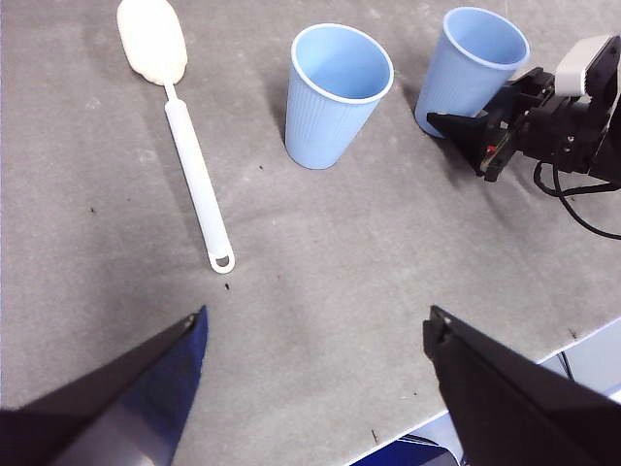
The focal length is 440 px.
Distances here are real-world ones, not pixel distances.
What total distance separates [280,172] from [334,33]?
0.421ft

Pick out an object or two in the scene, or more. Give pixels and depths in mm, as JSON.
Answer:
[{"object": "brush", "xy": [185, 147], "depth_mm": 379}]

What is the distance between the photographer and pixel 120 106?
406 millimetres

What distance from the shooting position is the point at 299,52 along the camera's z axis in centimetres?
35.4

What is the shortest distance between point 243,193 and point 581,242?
1.167 ft

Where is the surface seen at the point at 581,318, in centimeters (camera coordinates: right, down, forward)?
(25.3, 8.2, 42.4)

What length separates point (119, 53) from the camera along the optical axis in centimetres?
43.2

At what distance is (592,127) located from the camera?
33.5 centimetres

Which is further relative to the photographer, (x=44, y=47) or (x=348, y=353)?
(x=44, y=47)

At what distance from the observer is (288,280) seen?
36.9 centimetres

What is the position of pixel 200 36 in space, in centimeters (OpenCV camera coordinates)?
(-12.4, -20.9, 46.8)

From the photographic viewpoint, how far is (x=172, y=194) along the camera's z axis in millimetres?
378

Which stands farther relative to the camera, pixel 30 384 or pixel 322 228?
pixel 322 228

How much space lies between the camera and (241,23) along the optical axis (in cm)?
49.2

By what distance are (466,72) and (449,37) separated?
0.107 feet

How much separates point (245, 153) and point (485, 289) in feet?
0.849

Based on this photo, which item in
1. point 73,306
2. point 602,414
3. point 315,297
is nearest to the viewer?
point 602,414

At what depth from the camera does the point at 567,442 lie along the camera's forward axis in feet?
0.235
